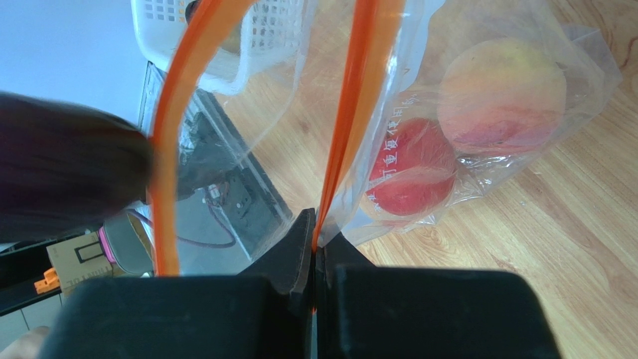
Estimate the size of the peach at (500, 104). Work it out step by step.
Real span ≈ 8.8 cm
Edges: (497, 155), (506, 38)
Span in the image = √((506 − 497)² + (155 − 38)²) = 117 px
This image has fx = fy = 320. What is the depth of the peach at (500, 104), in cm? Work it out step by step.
Distance = focal length × real span ÷ span in the image = 320 × 8.8 ÷ 117 = 24.1 cm
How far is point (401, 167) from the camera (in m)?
0.258
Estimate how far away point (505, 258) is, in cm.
27.8
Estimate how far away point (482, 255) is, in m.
0.292
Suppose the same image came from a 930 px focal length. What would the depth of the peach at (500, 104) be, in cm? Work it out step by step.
Distance = focal length × real span ÷ span in the image = 930 × 8.8 ÷ 117 = 69.9 cm
